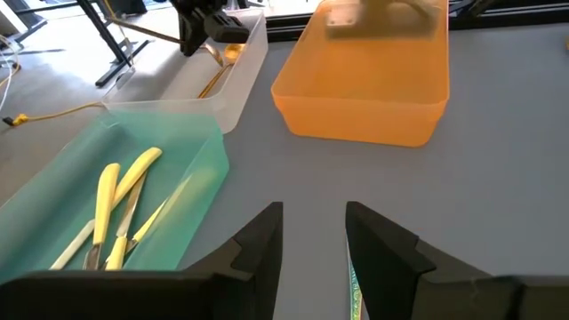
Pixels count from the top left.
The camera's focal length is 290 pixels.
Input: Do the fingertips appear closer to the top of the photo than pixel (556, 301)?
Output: yes
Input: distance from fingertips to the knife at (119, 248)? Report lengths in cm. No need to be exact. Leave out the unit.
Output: 27
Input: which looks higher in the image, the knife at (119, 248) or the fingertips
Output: the fingertips
